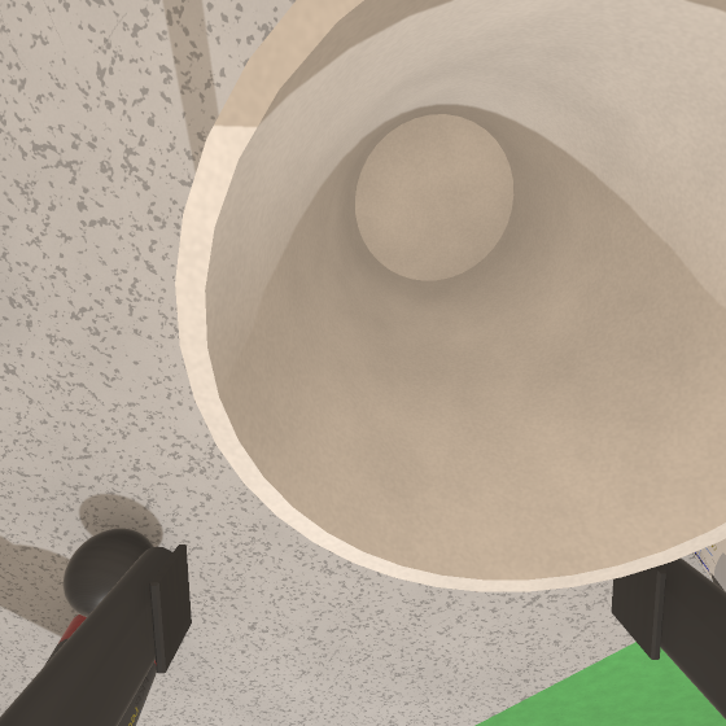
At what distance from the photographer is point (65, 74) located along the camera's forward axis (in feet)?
0.416

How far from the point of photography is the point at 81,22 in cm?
12.1

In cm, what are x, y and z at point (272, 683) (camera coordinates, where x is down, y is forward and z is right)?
(22.5, 30.1, -6.3)

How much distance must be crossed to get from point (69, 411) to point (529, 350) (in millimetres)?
190

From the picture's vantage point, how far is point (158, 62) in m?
0.125

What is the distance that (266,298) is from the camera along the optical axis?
0.209 ft

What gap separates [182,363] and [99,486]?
8.9 cm

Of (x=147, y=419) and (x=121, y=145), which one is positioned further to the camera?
(x=147, y=419)

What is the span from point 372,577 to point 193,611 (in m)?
0.114

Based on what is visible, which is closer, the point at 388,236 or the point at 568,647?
the point at 388,236

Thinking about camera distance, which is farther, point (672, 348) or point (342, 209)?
point (342, 209)

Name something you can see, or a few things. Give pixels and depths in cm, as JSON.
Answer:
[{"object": "ball", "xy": [101, 567], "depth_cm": 19.4}, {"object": "cup", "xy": [471, 285], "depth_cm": 14.0}]

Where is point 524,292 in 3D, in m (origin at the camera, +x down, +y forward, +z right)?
(-0.020, 0.119, 0.045)

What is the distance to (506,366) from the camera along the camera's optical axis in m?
0.105

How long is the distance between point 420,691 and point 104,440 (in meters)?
0.273

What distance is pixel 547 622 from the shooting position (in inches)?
10.15

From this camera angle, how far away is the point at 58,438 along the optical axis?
0.641 ft

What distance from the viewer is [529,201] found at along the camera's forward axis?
12.6 cm
